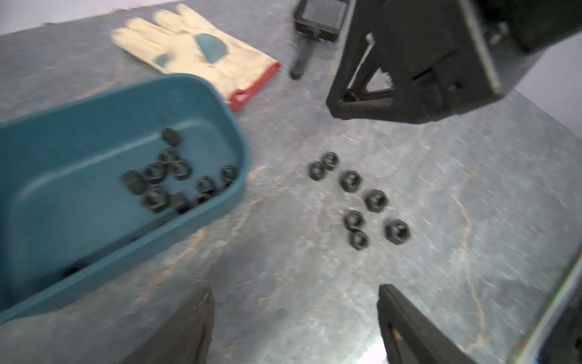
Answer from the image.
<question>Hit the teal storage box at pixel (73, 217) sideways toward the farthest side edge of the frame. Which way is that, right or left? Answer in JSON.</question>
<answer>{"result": "right"}</answer>
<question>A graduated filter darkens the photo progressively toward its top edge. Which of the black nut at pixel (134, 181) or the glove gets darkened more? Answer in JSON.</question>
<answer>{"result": "the glove"}</answer>
